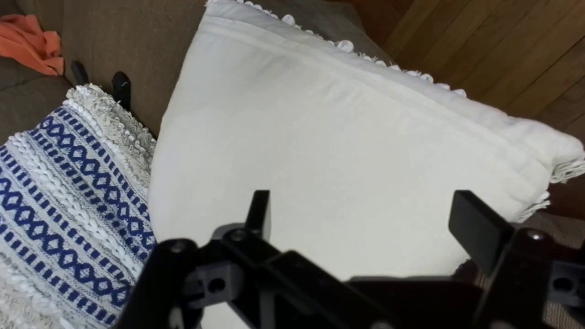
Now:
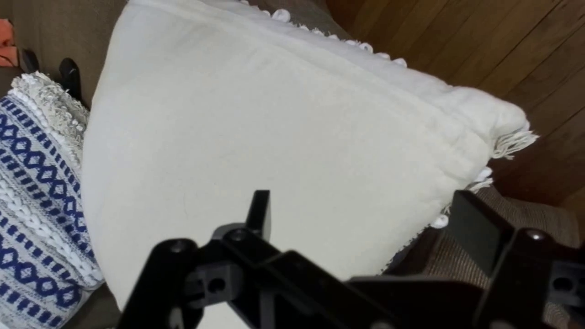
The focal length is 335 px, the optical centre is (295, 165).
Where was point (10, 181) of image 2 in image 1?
[69, 187]
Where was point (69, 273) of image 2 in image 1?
[123, 274]
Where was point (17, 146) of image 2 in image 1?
[74, 154]
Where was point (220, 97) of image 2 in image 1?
[301, 123]
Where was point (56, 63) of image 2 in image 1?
[108, 75]
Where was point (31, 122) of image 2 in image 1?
[86, 132]
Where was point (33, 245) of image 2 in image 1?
[91, 247]
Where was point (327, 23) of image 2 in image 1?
[366, 42]
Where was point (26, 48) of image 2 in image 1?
[75, 60]
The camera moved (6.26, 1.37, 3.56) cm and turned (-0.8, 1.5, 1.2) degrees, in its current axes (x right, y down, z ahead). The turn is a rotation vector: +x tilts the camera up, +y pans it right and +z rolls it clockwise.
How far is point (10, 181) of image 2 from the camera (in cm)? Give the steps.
Match in image 1: (69, 187)
Lens distortion: small
With the camera's turn undone = (69, 187) rotated by (0.8, -1.5, -1.2) degrees = (57, 188)
Disparity in x = 57 - 10 = 47 px
Pixels from centre = 57 - 295 = -238 px
Depth = (focal length * move right - pixels from centre * move ahead) / disparity = (335 * 6.26 - (-238) * 3.56) / 47 = (2097.1 - (-847.28)) / 47 = 2944.38 / 47 = 62.6 cm
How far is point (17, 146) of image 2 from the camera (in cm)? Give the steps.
Match in image 1: (74, 154)
Lens distortion: small
With the camera's turn undone = (74, 154) rotated by (0.8, -1.5, -1.2) degrees = (61, 154)
Disparity in x = 61 - 17 = 44 px
Pixels from centre = 61 - 295 = -234 px
Depth = (focal length * move right - pixels from centre * move ahead) / disparity = (335 * 6.26 - (-234) * 3.56) / 44 = (2097.1 - (-833.04)) / 44 = 2930.14 / 44 = 66.6 cm
